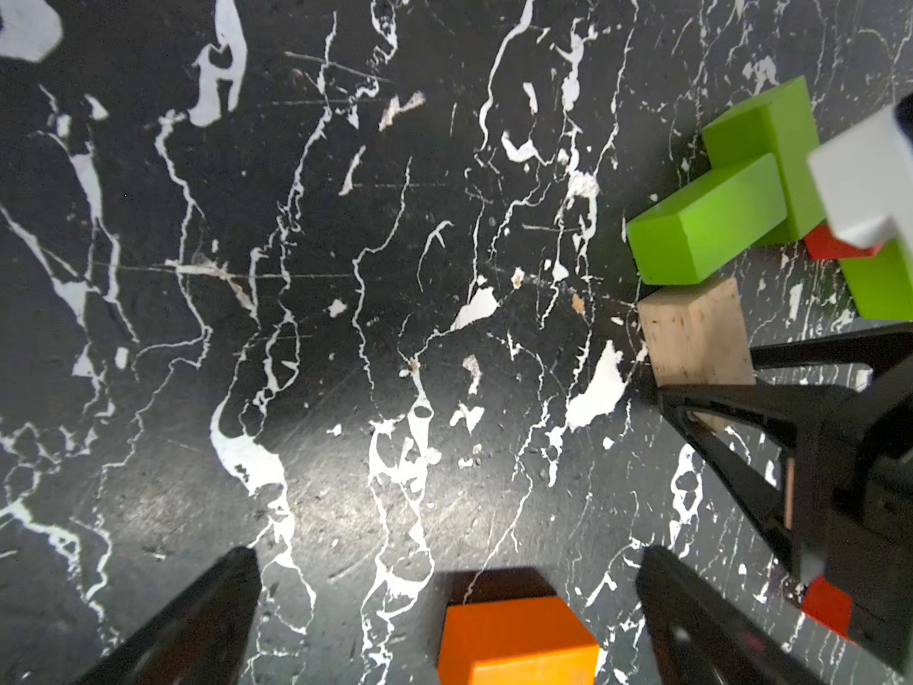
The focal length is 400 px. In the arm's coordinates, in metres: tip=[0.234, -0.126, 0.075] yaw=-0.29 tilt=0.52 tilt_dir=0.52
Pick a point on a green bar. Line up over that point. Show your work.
Green bar: pixel (712, 219)
Spot straight below the gripper: (390, 468)
Gap right in the picture ~ 0.126 m
Gap up in the picture ~ 0.091 m
Picture right, in the arm's axes = (cos(yaw), sin(yaw)) = (cos(-0.29), sin(-0.29)) = (0.958, -0.286)
Picture up, in the arm's axes = (-sin(yaw), cos(yaw)) = (0.286, 0.958)
Move = gap right * picture right + gap up * picture up = 0.126 * (0.958, -0.286) + 0.091 * (0.286, 0.958) = (0.147, 0.051) m
Goal = tip + move = (0.234, -0.126) + (0.147, 0.051) = (0.381, -0.075) m
Distance to move = sqrt(0.147**2 + 0.051**2) = 0.156 m
Lined up to begin with (within 0.02 m)? 0.156 >= 0.02, so no
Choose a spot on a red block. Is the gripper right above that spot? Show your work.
Red block: pixel (825, 246)
Spot straight below the gripper: (390, 468)
Gap right in the picture ~ 0.241 m
Gap up in the picture ~ 0.089 m
Picture right, in the arm's axes = (cos(yaw), sin(yaw)) = (cos(-0.29), sin(-0.29)) = (0.958, -0.286)
Picture up, in the arm's axes = (-sin(yaw), cos(yaw)) = (0.286, 0.958)
Move = gap right * picture right + gap up * picture up = 0.241 * (0.958, -0.286) + 0.089 * (0.286, 0.958) = (0.256, 0.016) m
Goal = tip + move = (0.234, -0.126) + (0.256, 0.016) = (0.490, -0.110) m
Distance to move = sqrt(0.256**2 + 0.016**2) = 0.256 m
Lined up (within 0.02 m)? 0.256 >= 0.02, so no
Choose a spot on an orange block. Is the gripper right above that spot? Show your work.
Orange block: pixel (519, 651)
Spot straight below the gripper: (390, 468)
Gap right in the picture ~ 0.043 m
Gap up in the picture ~ -0.064 m
Picture right, in the arm's axes = (cos(yaw), sin(yaw)) = (cos(-0.29), sin(-0.29)) = (0.958, -0.286)
Picture up, in the arm's axes = (-sin(yaw), cos(yaw)) = (0.286, 0.958)
Move = gap right * picture right + gap up * picture up = 0.043 * (0.958, -0.286) + (-0.064) * (0.286, 0.958) = (0.023, -0.074) m
Goal = tip + move = (0.234, -0.126) + (0.023, -0.074) = (0.257, -0.200) m
Distance to move = sqrt(0.023**2 + (-0.074)**2) = 0.077 m
Lined up (within 0.02 m)? 0.077 >= 0.02, so no
